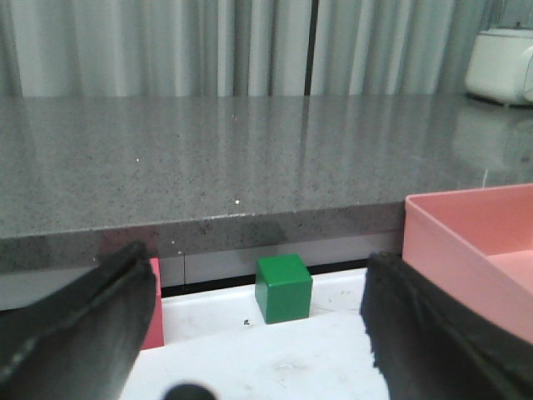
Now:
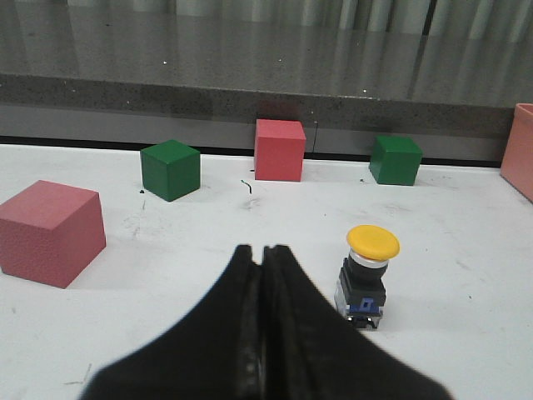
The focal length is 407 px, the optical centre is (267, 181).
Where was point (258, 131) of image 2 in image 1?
hidden
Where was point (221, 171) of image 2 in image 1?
hidden
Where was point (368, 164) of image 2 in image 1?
[254, 289]
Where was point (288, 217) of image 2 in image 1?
out of view
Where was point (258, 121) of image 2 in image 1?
hidden
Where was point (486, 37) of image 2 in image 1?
[366, 92]
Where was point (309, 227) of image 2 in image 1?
out of view
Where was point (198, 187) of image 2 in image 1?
out of view
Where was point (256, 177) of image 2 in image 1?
hidden
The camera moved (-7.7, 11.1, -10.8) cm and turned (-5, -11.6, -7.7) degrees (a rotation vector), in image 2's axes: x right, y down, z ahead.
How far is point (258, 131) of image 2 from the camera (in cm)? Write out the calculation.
Same point in image 1: hidden, so can't triangulate
Depth ~ 50.6 cm
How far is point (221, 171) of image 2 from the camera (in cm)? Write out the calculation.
Same point in image 1: hidden, so can't triangulate
Depth ~ 53.4 cm
